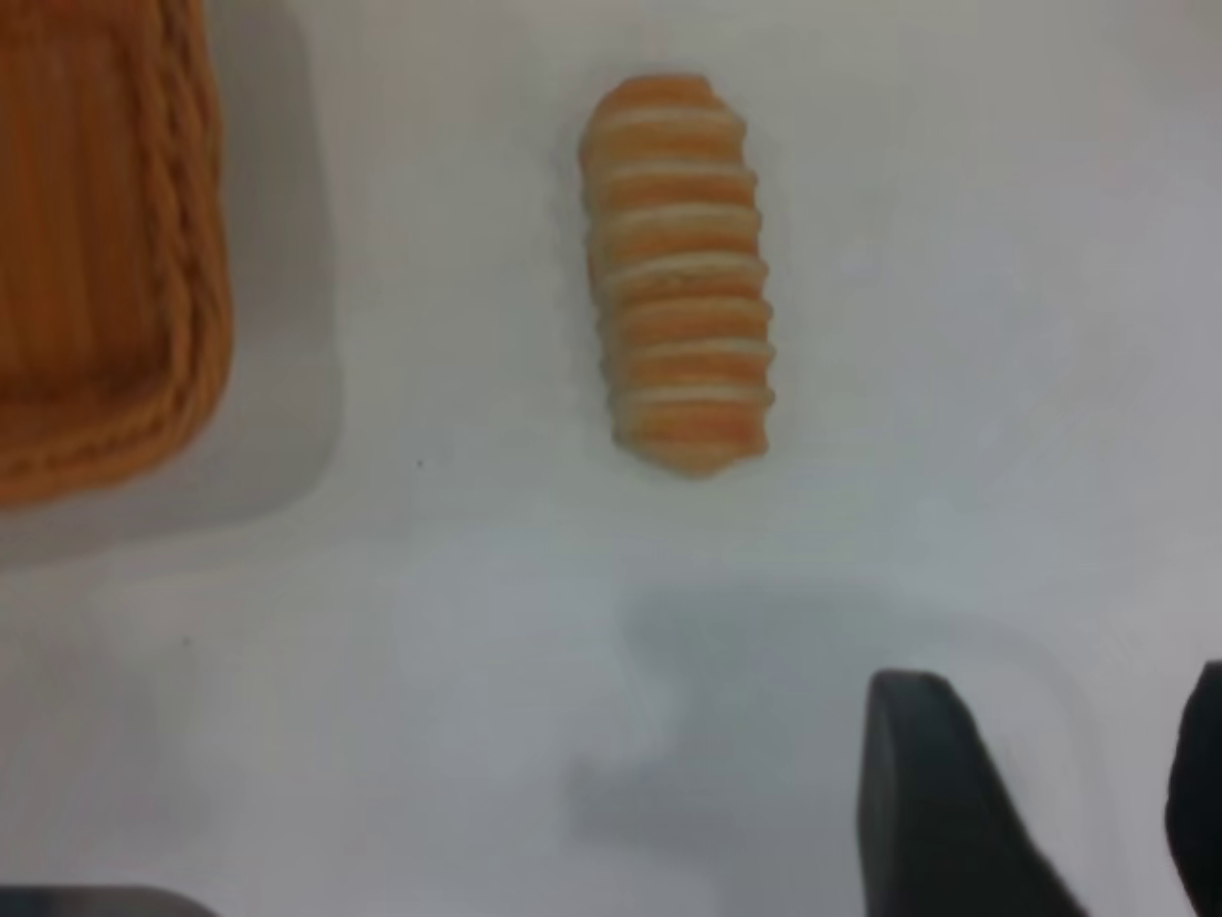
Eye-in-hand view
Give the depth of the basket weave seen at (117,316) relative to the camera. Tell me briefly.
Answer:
It's roughly 420 mm from the lens.
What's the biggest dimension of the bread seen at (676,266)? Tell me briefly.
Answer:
Roughly 144 mm at its longest.
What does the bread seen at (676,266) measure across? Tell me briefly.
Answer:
roughly 61 mm
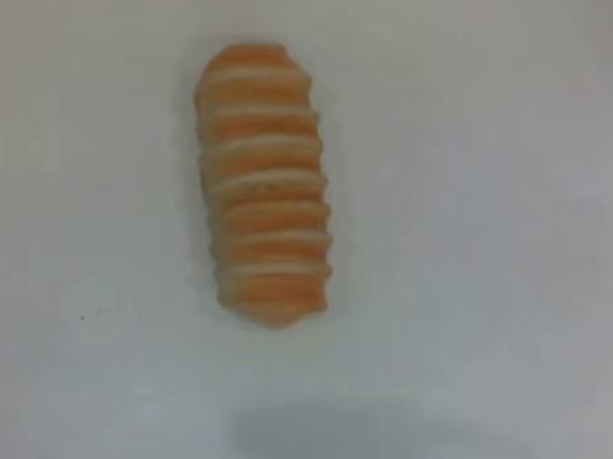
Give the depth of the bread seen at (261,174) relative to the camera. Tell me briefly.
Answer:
It's roughly 396 mm from the lens.
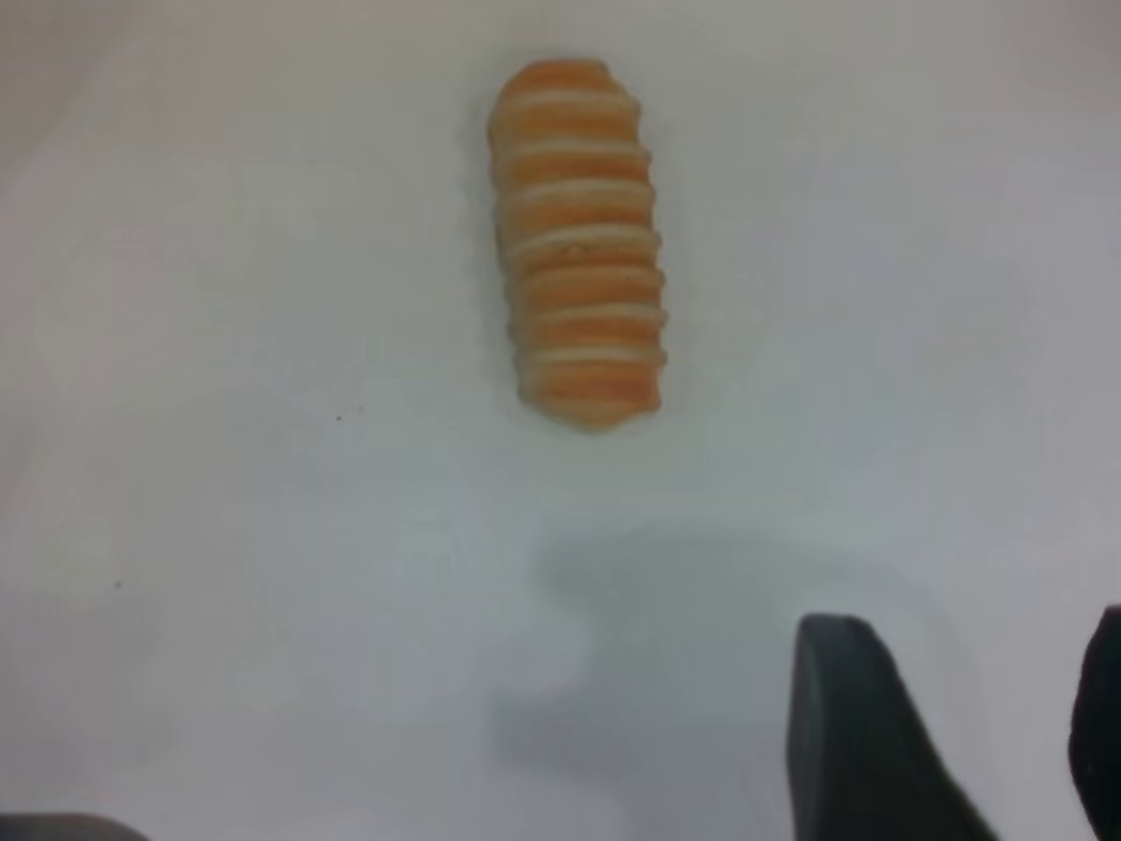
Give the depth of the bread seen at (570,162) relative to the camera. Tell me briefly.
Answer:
It's roughly 400 mm from the lens.
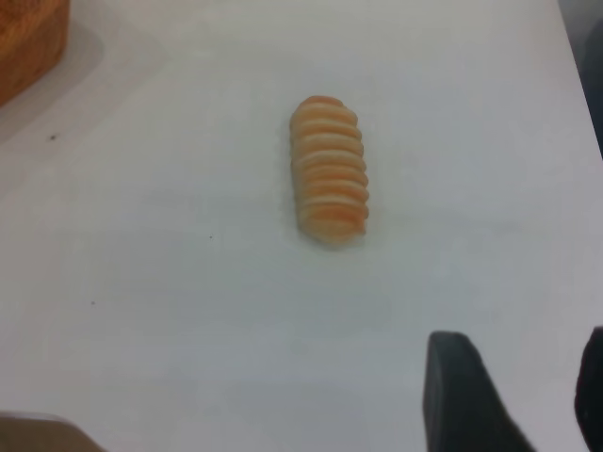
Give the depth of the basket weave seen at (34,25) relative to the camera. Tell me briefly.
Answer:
It's roughly 468 mm from the lens.
